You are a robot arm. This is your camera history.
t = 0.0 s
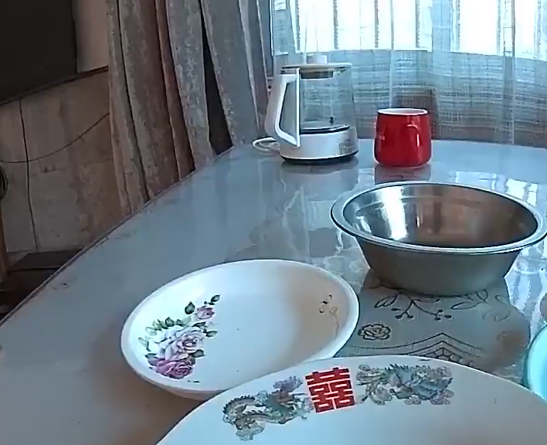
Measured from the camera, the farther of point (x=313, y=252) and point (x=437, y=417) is point (x=313, y=252).
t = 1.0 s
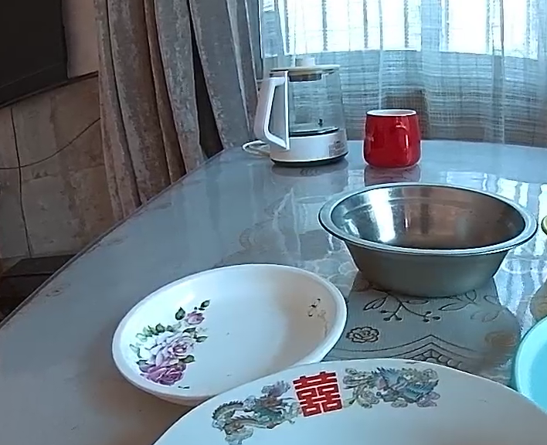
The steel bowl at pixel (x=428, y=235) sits 42.7 cm from the camera.
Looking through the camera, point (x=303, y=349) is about 29.7 cm away.
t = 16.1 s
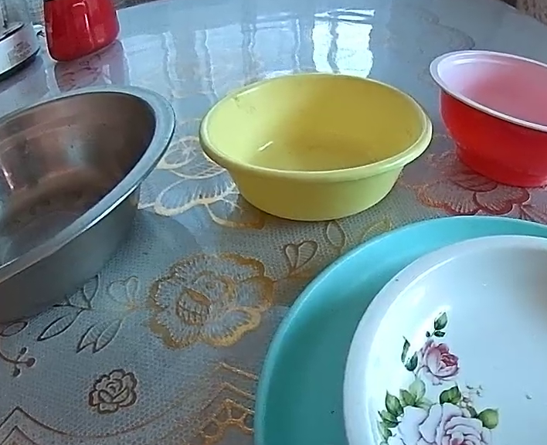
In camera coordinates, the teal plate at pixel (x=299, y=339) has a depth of 16.8 cm.
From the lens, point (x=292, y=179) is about 20.0 cm away.
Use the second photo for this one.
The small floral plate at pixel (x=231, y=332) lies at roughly 32.1 cm from the camera.
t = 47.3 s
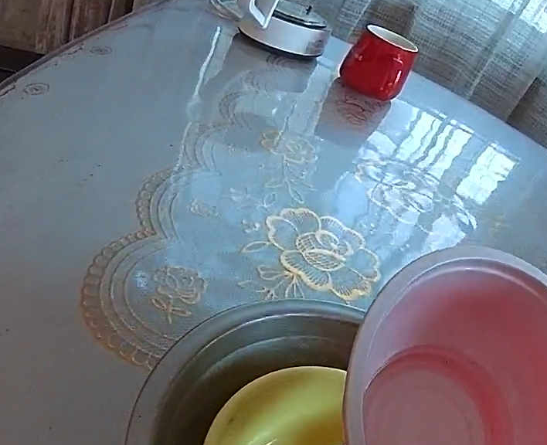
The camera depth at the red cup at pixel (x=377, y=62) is 59.7 cm.
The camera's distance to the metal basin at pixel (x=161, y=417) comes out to 15.9 cm.
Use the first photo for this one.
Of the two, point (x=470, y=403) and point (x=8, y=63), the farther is point (x=8, y=63).
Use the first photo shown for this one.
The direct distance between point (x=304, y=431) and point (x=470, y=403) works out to 7.6 cm.
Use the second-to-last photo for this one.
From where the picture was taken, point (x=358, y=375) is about 13.1 cm away.
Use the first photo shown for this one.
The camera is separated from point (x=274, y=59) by 124.3 cm.
